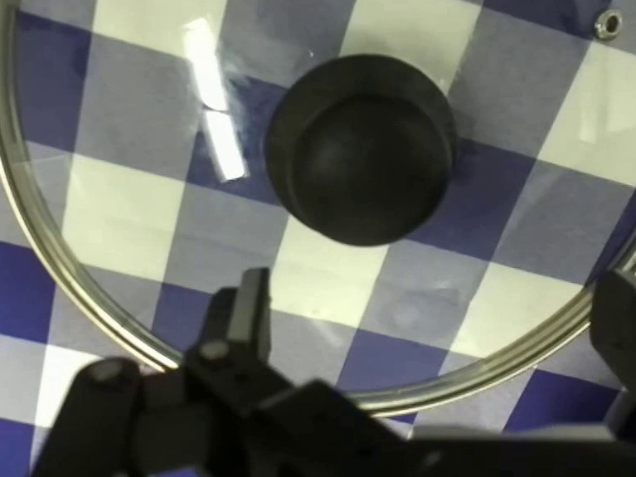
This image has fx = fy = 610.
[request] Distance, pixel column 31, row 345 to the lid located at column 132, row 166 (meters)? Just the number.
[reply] 0.093
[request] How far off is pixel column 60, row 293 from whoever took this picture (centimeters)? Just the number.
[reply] 24.2
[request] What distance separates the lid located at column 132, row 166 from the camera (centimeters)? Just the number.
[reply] 21.9
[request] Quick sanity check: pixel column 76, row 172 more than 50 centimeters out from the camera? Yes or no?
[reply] no
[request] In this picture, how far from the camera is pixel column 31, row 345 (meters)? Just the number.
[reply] 0.252
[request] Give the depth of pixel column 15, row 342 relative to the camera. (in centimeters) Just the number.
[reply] 25.1
